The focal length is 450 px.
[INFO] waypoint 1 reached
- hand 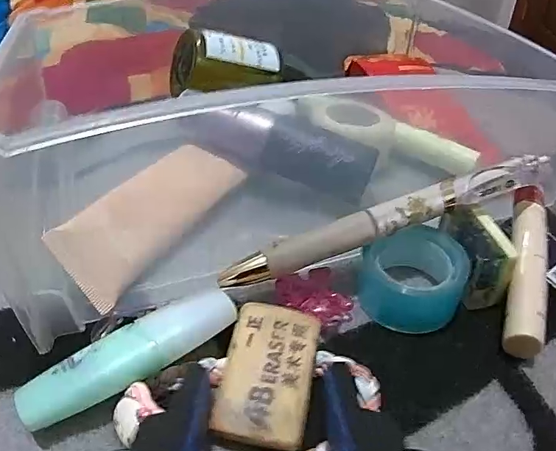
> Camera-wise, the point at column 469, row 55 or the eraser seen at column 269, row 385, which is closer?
The eraser seen at column 269, row 385
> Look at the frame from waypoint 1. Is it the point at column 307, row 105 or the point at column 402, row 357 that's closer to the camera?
The point at column 307, row 105
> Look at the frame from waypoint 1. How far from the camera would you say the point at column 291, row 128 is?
Roughly 12cm
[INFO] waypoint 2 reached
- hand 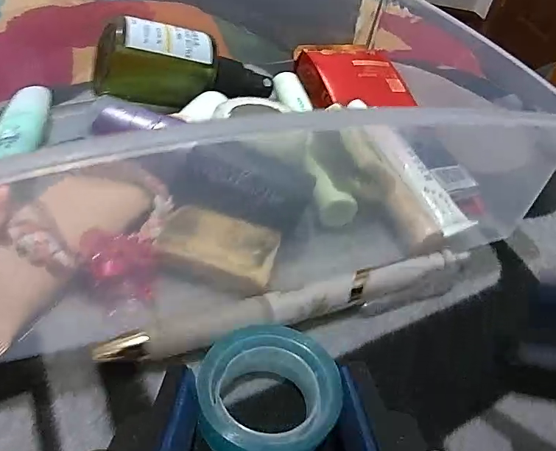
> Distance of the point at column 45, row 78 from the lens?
Roughly 21cm
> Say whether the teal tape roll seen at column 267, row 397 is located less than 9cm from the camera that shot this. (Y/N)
N
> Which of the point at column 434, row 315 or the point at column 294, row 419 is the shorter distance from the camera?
The point at column 294, row 419
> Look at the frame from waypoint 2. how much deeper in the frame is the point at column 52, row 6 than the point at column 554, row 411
Roughly 5cm
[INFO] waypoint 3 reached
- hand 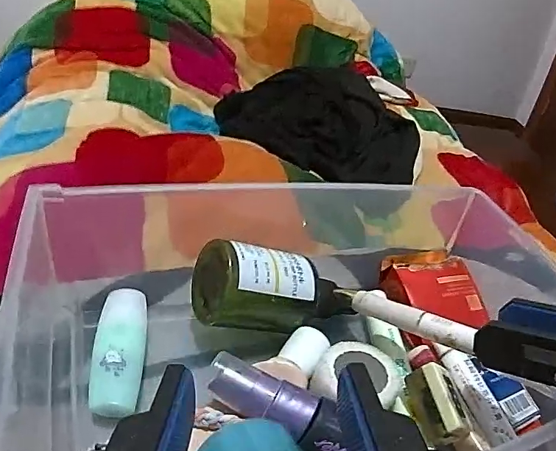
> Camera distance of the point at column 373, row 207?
Roughly 25cm
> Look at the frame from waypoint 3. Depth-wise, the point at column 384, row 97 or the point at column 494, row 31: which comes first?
The point at column 384, row 97
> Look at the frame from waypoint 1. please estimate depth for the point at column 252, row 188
Roughly 13cm
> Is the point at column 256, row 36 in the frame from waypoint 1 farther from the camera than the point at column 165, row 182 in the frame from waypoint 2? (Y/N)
Y
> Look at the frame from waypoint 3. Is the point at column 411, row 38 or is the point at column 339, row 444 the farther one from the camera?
The point at column 411, row 38
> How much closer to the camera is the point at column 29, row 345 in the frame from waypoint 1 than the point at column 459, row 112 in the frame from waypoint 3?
209cm
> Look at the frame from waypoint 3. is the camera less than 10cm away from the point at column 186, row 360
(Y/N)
N
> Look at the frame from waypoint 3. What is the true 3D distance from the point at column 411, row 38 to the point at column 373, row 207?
Roughly 190cm
